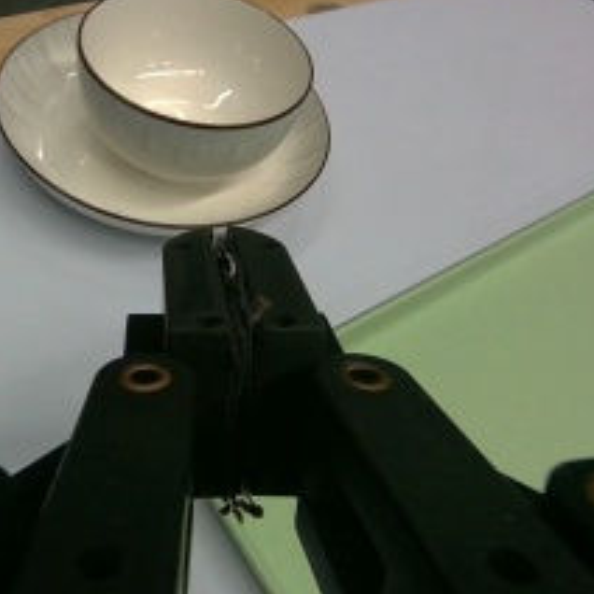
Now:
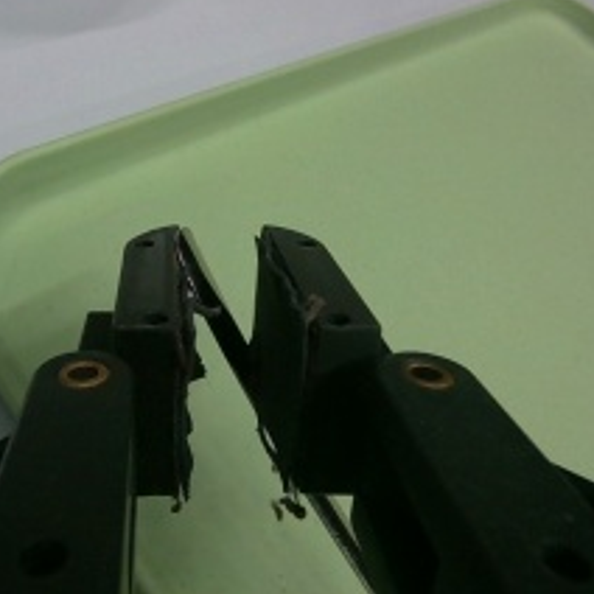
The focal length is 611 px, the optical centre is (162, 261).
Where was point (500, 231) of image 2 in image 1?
[571, 411]
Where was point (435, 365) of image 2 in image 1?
on the gripper
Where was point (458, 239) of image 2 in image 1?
[533, 420]
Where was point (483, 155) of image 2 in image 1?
[563, 344]
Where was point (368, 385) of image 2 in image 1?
on the gripper
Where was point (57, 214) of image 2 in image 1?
hidden
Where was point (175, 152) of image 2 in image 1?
hidden
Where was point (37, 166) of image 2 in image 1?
hidden
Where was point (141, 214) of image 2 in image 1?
hidden
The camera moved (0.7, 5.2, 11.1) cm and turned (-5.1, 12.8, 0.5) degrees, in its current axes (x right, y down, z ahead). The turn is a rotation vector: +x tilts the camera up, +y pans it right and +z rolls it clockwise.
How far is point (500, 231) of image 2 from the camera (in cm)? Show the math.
Match in image 1: (571, 411)
Lens distortion: small
Corrected for the turn = (571, 411) rotated by (5.1, -12.8, -0.5) degrees = (393, 339)
Parallax in y = 339 - 231 = 108 px
Pixels from centre = 339 - 261 = 78 px
Depth = (focal length * move down - pixels from centre * move ahead) / parallax = (611 * 5.2 - 78 * 11.1) / 108 = (3177.2 - 865.8) / 108 = 2311.4 / 108 = 21.4 cm
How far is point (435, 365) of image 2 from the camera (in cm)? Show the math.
Match in image 1: it moves with the camera, so can't triangulate
Estimated depth ≈ 7.3 cm
